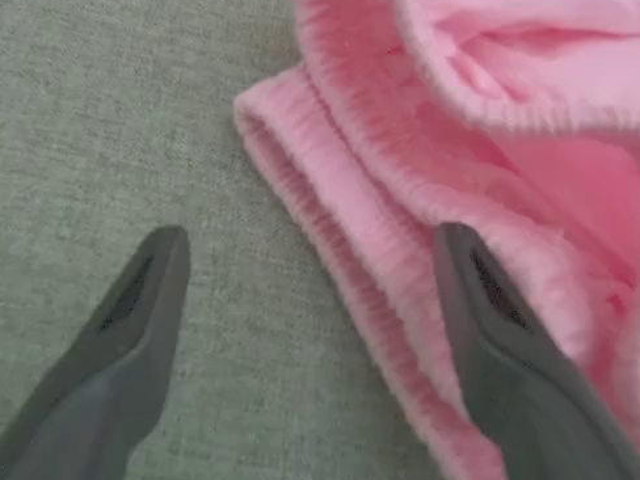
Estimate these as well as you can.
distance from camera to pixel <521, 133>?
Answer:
10.1 centimetres
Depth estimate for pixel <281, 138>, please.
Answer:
12.9 centimetres
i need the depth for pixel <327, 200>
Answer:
12.5 centimetres
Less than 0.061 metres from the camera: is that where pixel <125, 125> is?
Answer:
no
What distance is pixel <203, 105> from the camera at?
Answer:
13.5 centimetres
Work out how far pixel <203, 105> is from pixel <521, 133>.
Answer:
6.7 centimetres
